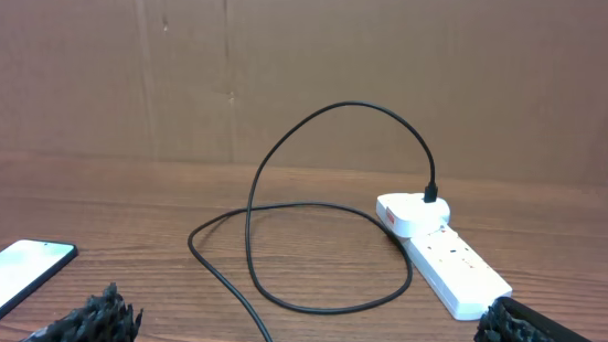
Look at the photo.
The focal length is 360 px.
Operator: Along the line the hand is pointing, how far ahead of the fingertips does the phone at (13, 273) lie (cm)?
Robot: 21.1
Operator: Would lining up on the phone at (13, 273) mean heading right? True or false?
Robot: false
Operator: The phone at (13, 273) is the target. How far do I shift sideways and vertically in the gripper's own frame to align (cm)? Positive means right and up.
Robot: -30.3, -15.8
